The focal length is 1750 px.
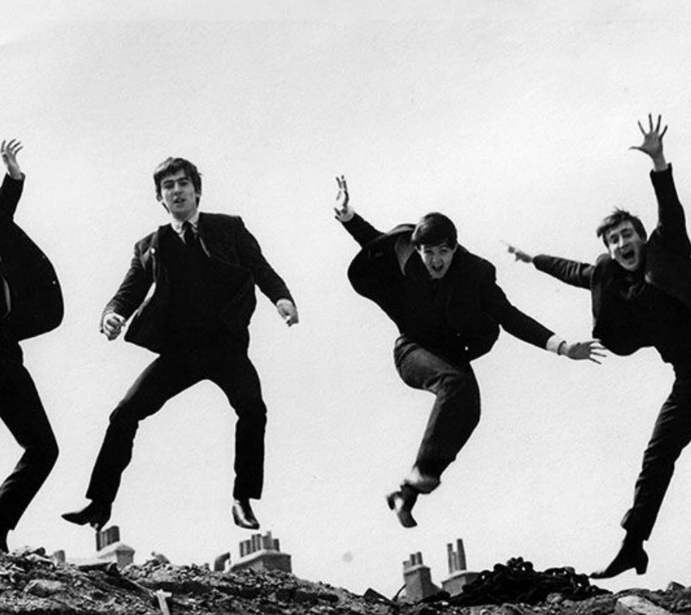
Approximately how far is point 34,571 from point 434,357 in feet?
14.1

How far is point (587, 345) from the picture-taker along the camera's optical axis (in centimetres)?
1440

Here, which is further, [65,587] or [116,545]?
[116,545]

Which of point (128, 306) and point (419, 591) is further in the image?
point (419, 591)

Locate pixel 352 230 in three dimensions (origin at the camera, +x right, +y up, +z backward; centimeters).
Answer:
(6, 65, -1493)

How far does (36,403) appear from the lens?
1338 centimetres

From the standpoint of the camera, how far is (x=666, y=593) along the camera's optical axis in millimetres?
13528

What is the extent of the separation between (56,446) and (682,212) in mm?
5413

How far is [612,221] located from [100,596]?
18.6 ft

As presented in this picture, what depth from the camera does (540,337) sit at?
47.7 feet

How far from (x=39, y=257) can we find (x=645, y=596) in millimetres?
5438

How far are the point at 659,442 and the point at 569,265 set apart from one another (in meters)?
1.68

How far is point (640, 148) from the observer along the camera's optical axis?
1423 cm

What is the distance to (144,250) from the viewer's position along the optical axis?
14.3 metres

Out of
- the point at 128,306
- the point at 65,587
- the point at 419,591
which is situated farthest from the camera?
the point at 419,591

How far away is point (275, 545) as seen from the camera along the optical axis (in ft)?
52.2

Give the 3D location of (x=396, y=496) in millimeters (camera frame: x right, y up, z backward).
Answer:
(418, -1558, -14379)

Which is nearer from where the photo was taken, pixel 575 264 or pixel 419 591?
pixel 575 264

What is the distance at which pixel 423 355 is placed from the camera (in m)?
14.7

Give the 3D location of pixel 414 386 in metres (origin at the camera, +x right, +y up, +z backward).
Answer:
(0.58, -0.67, -14.77)

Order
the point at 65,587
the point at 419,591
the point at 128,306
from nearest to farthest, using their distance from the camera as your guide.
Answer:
1. the point at 65,587
2. the point at 128,306
3. the point at 419,591

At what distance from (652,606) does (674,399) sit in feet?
6.44

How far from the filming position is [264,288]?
562 inches
